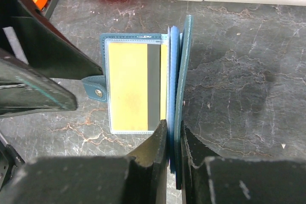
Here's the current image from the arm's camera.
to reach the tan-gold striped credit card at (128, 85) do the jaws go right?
No.
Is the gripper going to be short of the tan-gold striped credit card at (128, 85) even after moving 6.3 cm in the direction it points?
No.
